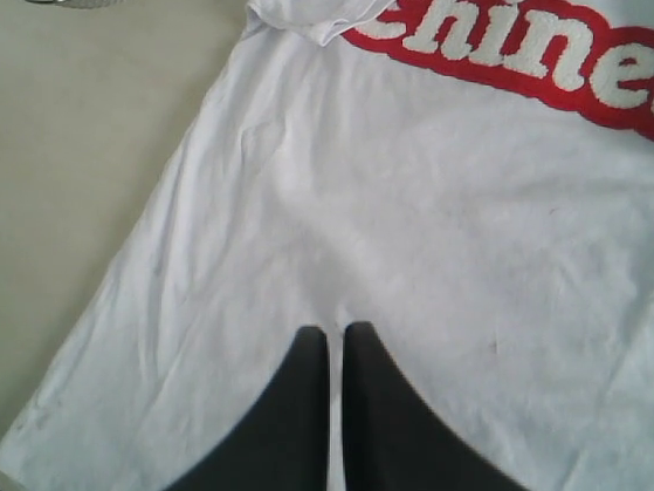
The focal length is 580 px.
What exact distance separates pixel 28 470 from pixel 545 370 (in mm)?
356

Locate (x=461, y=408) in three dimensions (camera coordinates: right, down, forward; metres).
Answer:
(0.077, 0.093, 0.337)

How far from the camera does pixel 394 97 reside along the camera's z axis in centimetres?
40.2

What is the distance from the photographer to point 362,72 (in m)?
0.416

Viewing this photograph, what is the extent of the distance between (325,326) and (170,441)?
0.128 m

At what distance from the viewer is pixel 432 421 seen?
0.083m

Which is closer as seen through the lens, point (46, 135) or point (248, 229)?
point (248, 229)

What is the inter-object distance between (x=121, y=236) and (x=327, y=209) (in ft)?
0.572

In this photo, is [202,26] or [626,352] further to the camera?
[202,26]

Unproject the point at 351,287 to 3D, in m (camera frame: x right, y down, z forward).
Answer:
(0.016, 0.027, 0.378)

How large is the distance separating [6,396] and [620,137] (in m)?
0.470

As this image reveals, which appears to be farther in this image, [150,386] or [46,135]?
[46,135]

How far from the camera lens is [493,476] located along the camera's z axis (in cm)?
6.9

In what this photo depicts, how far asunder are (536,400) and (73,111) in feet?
1.462

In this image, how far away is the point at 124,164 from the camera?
481 mm

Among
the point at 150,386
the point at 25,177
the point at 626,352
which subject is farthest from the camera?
the point at 25,177

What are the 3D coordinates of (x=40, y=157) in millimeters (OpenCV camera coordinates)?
(-255, -79, 516)

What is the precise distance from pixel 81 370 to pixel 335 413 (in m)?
0.373

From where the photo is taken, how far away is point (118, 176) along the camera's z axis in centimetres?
47.9

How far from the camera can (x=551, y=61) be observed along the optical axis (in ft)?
1.205

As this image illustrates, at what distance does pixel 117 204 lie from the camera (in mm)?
471

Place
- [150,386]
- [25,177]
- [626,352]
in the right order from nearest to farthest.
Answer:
1. [626,352]
2. [150,386]
3. [25,177]

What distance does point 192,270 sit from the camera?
0.421 m
